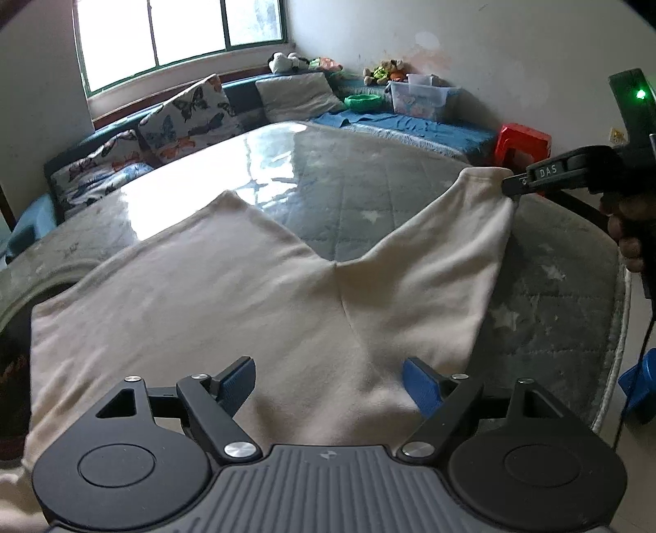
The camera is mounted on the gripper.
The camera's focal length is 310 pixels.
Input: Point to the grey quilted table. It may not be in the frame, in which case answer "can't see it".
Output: column 369, row 192
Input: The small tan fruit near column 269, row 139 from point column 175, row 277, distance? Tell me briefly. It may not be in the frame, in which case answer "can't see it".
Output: can't see it
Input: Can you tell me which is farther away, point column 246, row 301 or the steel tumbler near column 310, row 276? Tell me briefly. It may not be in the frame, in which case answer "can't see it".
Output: can't see it
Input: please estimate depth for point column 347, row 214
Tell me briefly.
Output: The camera depth at point column 347, row 214 is 293 mm.
